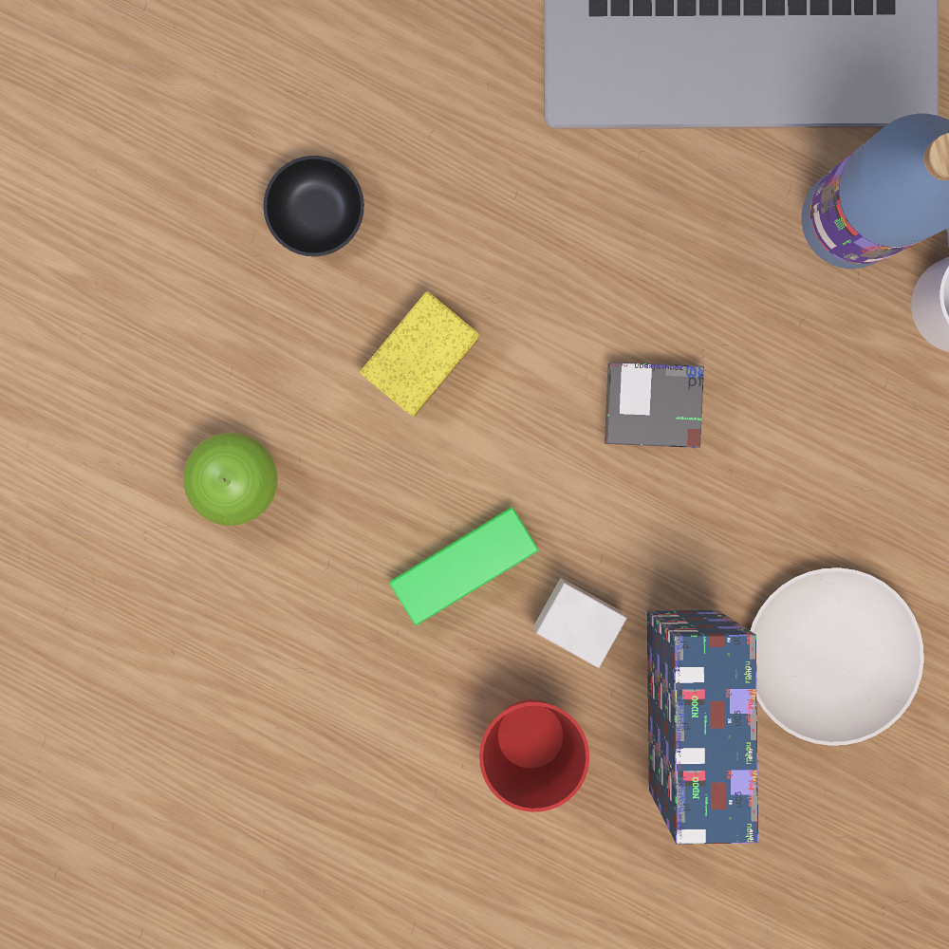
Seen from the camera, the sponge near (419, 354) lies at a depth of 1.44 m.
Relative to the camera, point (797, 678) sits at a depth of 1.47 m.
distance from the box near (654, 404) to the sponge near (419, 354) is roughly 0.20 m
By my estimate, the box near (654, 404) is 1.45 m from the camera.
The segment joining point (400, 354) and point (797, 678) has a length of 0.44 m.
